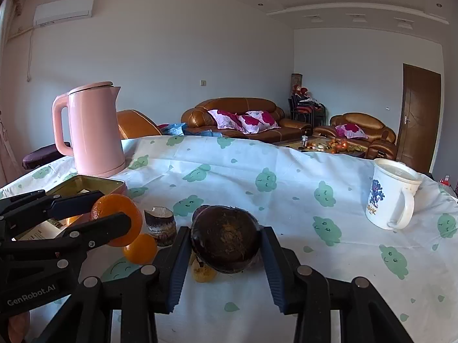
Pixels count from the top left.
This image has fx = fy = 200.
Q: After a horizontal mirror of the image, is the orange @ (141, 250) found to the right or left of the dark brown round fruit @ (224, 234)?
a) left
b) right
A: b
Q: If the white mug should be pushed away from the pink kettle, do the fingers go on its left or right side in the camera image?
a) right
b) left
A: b
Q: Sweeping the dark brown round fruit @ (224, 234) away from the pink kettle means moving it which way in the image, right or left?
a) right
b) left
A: a
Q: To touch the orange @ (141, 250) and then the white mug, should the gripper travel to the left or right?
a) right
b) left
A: a
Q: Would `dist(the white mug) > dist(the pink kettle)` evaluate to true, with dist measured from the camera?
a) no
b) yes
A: a
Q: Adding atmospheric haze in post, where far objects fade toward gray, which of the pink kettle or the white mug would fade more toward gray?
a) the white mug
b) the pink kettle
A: b
